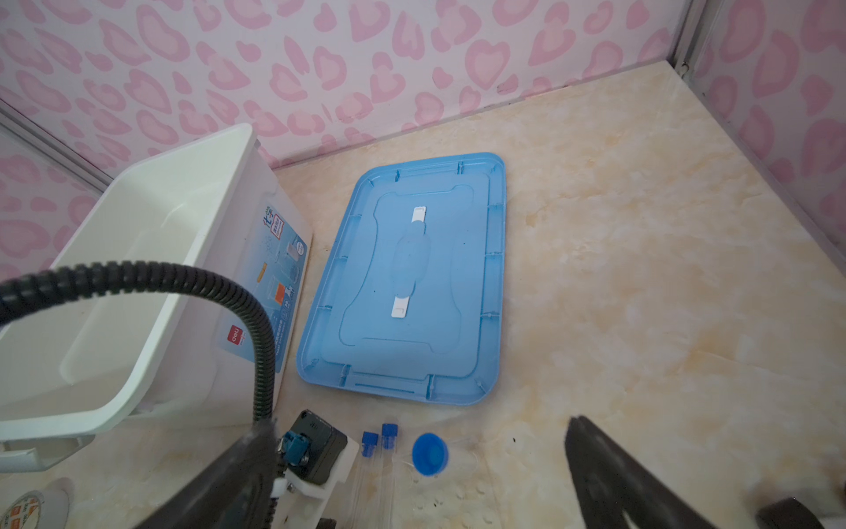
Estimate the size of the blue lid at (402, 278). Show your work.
Physical span ≈ 33.5 cm
Endpoints: (395, 396), (410, 162)
Span in pixels = √((410 - 395)² + (396 - 162)²) = 234 px
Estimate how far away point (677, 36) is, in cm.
45.4
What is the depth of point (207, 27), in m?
0.470
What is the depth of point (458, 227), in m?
0.400
